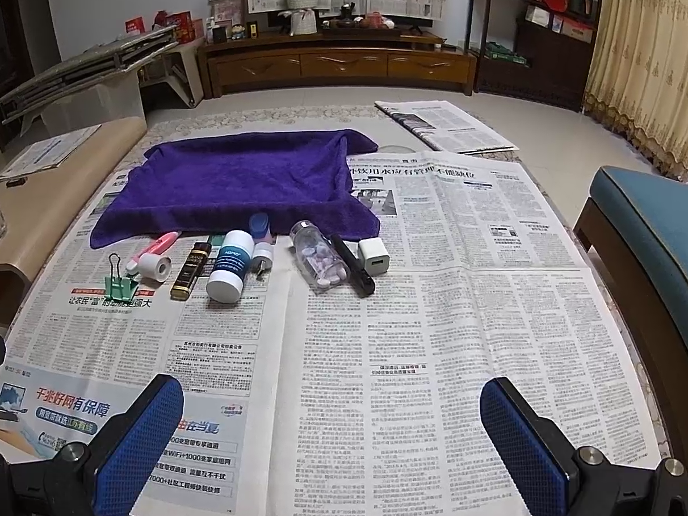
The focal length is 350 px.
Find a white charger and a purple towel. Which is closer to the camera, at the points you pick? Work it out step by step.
White charger: pixel (370, 251), depth: about 35.7 cm
Purple towel: pixel (203, 184), depth: about 49.6 cm
Depths: 35.7 < 49.6
Answer: white charger
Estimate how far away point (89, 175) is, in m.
0.514
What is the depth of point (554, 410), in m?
0.252
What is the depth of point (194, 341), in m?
0.315
